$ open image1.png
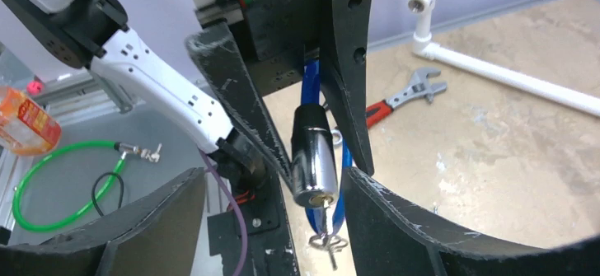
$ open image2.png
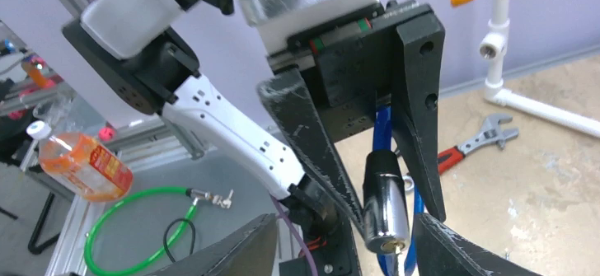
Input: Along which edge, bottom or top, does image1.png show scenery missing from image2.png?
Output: Bottom.
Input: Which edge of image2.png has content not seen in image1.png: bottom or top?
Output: Top.
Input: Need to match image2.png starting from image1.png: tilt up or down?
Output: Up.
